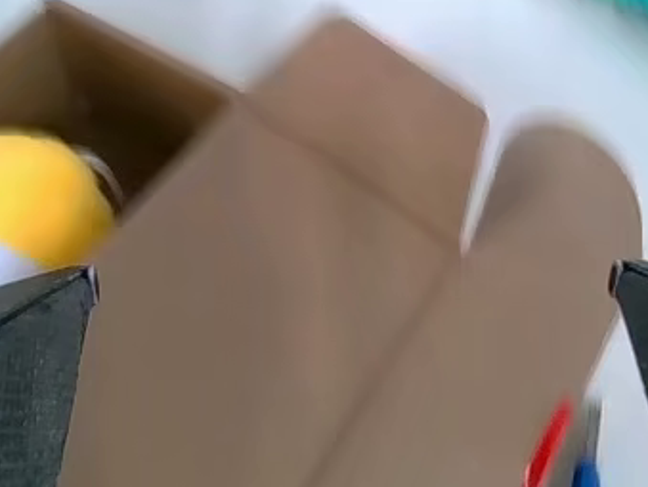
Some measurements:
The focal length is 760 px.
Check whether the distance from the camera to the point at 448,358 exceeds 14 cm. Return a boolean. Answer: true
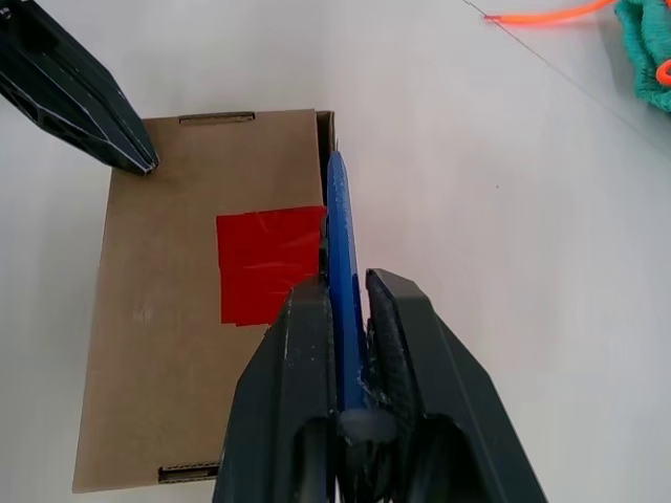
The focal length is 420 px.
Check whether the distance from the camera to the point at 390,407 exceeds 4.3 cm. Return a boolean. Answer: true
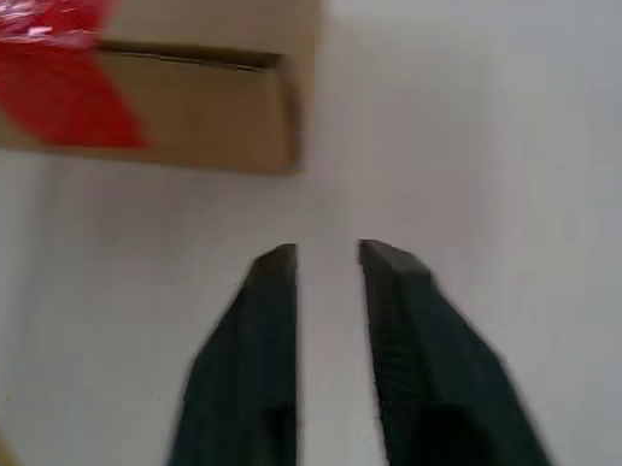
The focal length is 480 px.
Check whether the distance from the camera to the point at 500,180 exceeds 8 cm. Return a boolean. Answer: true
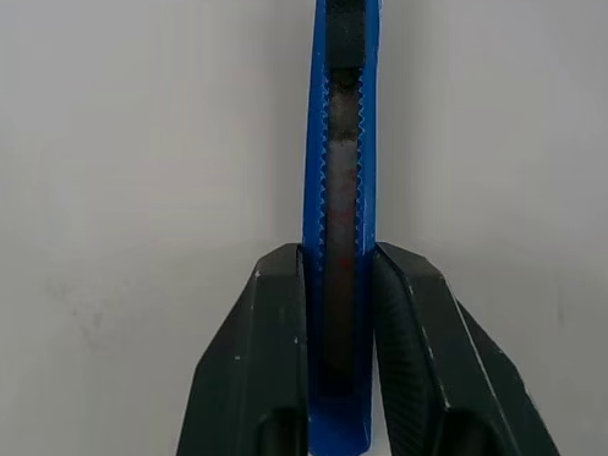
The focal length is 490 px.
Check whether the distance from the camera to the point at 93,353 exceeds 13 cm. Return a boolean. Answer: false
